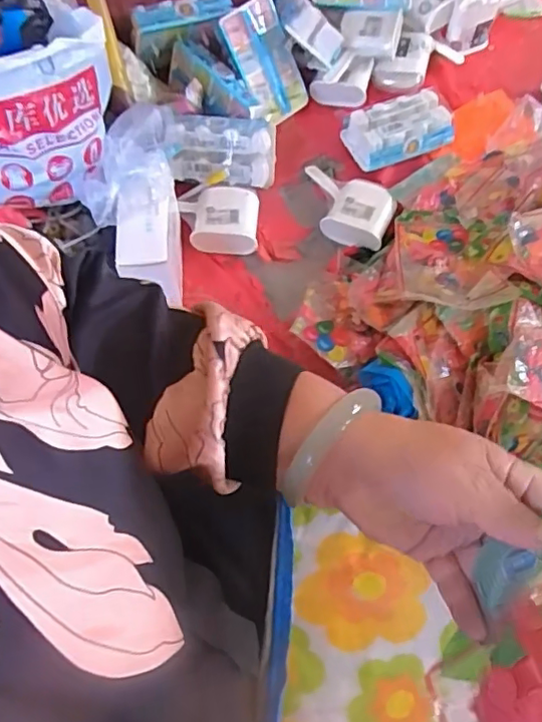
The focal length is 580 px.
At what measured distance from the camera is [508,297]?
2.712ft

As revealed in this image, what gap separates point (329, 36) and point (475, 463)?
0.962 metres

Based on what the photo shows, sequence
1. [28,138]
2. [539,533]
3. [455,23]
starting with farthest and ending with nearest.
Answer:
[455,23] > [28,138] > [539,533]

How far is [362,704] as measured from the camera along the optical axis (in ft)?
1.068

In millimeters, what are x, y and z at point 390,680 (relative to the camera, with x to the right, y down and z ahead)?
(72, 190, 329)

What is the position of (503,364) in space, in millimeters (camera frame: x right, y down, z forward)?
(318, 7, 758)

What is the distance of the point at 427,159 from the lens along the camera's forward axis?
1028 millimetres

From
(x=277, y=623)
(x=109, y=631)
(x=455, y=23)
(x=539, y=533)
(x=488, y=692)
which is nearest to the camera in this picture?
(x=109, y=631)

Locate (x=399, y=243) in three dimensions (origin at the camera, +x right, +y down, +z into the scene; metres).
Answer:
(0.212, -0.187, 0.925)

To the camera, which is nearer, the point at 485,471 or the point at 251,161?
the point at 485,471

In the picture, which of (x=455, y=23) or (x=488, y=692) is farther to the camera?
(x=455, y=23)

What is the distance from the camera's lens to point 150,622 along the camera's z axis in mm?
227

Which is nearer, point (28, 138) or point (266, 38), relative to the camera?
point (28, 138)

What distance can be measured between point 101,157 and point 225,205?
21.3cm

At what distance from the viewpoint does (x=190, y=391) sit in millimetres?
305

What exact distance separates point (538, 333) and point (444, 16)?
0.694 m

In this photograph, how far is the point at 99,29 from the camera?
75.2cm

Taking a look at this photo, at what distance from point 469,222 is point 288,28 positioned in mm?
446

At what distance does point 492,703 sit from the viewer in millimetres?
245

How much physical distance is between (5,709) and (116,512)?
0.080 meters

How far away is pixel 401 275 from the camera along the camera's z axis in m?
0.861

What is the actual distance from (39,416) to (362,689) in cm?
24.2

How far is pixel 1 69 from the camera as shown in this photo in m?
0.697
